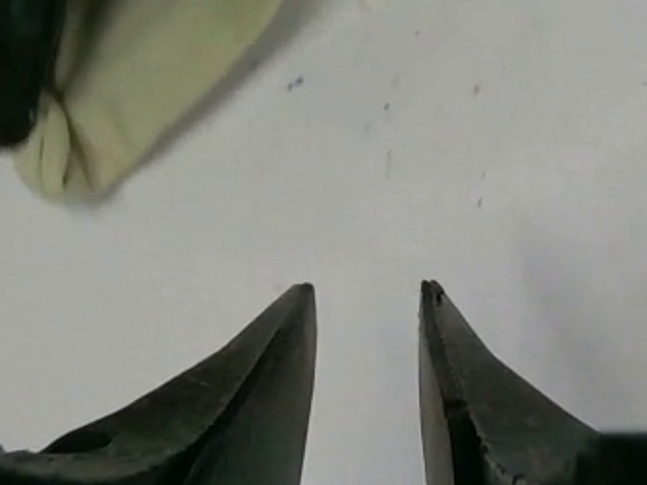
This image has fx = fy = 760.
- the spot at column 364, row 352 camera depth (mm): 286
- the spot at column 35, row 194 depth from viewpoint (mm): 293
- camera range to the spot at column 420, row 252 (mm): 273
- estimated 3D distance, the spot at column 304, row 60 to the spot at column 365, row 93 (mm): 24
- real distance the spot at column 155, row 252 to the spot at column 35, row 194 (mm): 50
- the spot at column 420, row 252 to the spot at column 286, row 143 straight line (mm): 62
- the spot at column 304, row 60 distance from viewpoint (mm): 265
